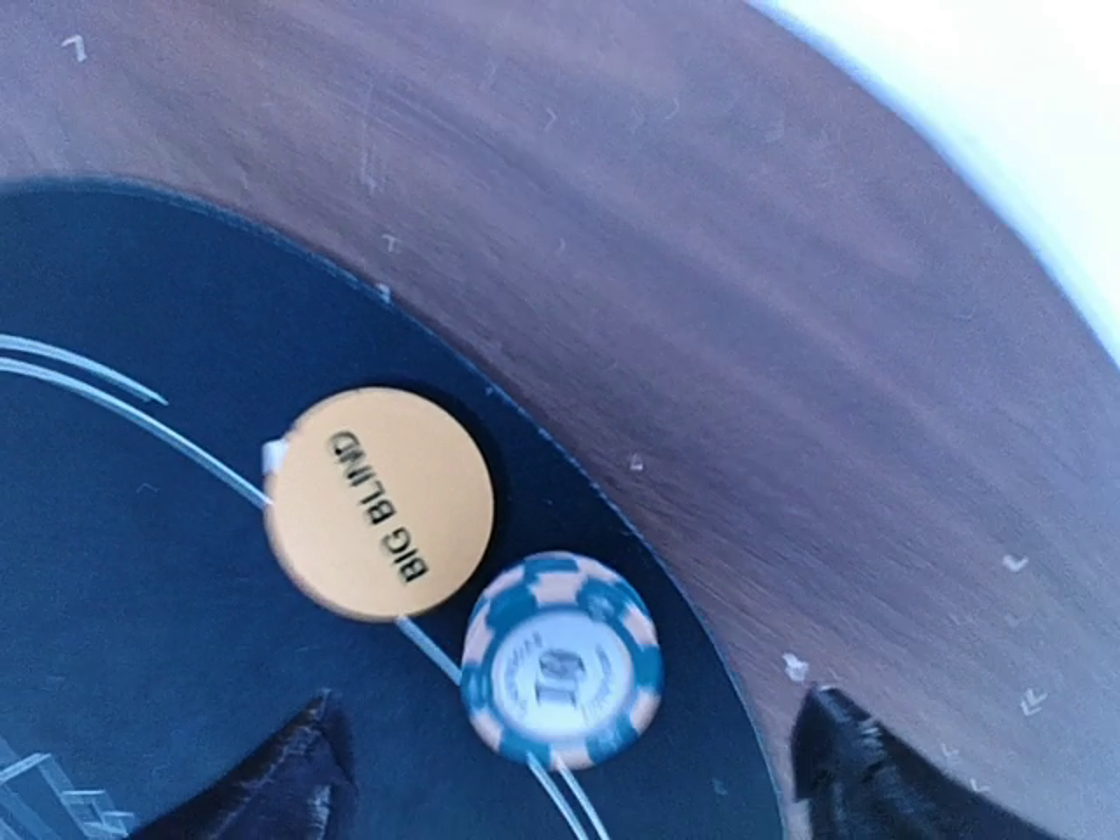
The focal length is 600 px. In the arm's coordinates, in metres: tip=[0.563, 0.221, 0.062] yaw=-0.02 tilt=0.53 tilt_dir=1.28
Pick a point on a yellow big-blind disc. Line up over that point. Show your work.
Yellow big-blind disc: pixel (378, 517)
Where the gripper would land: (564, 698)
Offset right in the image ≈ -0.037 m
Offset up in the image ≈ 0.036 m
Image right, in the arm's axes = (cos(yaw), sin(yaw)) = (cos(-0.02), sin(-0.02)) = (1.000, -0.020)
Image up, in the arm's axes = (-sin(yaw), cos(yaw)) = (0.020, 1.000)
Move = offset right * image right + offset up * image up = -0.037 * (1.000, -0.020) + 0.036 * (0.020, 1.000) = (-0.036, 0.037) m
Target = tip + move = (0.563, 0.221) + (-0.036, 0.037) = (0.527, 0.258) m
Distance to move = sqrt((-0.036)^2 + 0.037^2) = 0.052 m
Lined up to begin with (within 0.02 m)? 0.052 >= 0.02, so no
